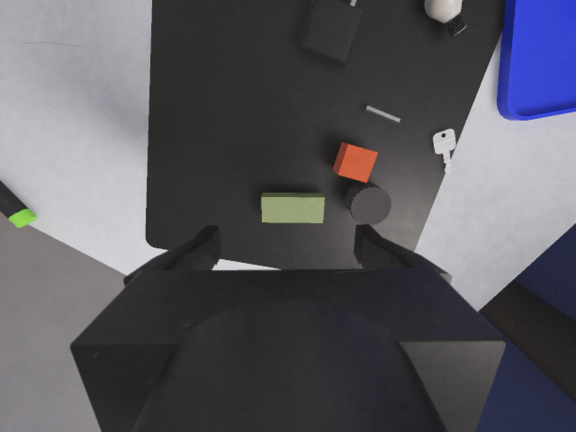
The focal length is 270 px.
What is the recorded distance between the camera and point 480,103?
0.23 meters

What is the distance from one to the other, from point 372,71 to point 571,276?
542mm

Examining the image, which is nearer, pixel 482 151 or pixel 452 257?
pixel 482 151

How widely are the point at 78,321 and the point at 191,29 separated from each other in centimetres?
62.1

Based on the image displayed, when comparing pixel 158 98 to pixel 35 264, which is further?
pixel 35 264

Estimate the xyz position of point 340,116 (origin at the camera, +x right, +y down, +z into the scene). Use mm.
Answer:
(47, -88, 235)

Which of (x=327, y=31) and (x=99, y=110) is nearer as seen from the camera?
(x=327, y=31)

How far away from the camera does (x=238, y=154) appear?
24.5 centimetres

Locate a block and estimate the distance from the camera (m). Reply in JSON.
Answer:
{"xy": [292, 207], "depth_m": 0.245}

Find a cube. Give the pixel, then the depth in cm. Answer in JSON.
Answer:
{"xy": [355, 162], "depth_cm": 22.3}

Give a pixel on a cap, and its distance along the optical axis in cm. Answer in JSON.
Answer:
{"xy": [367, 202], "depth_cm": 23.5}

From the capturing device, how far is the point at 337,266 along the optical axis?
0.29m

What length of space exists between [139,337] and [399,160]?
24.4 centimetres

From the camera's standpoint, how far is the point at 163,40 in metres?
0.21

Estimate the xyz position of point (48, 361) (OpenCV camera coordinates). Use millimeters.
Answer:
(-427, 259, 471)

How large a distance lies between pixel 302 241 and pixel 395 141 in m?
0.13

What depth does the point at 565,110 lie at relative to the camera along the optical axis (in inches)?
8.94

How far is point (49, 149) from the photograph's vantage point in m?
0.24

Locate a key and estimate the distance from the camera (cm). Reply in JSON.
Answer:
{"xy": [444, 146], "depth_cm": 24.2}

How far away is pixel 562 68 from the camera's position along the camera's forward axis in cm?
22.4

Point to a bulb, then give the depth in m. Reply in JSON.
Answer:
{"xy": [446, 13], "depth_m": 0.196}

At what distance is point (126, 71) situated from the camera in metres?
0.22
